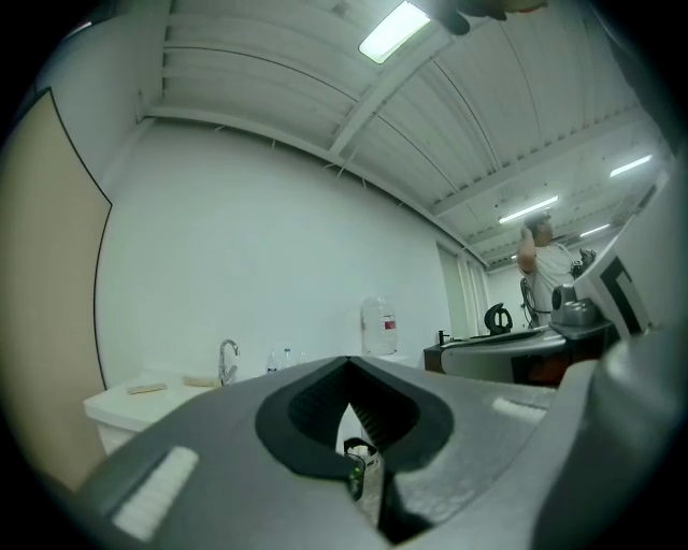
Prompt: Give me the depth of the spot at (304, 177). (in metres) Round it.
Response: That's 1.29m.

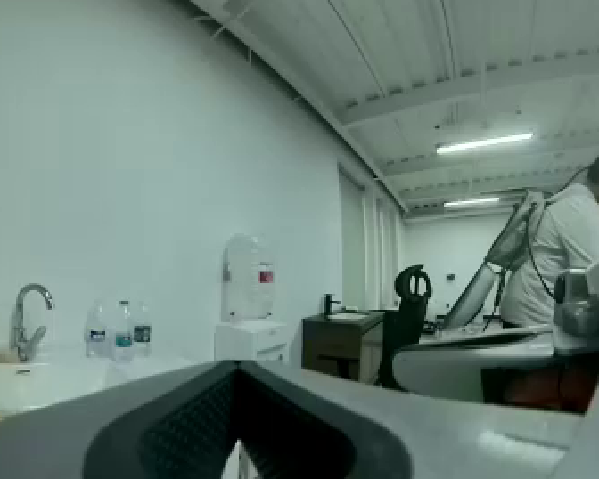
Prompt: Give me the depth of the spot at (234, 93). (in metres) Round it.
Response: That's 1.55m.

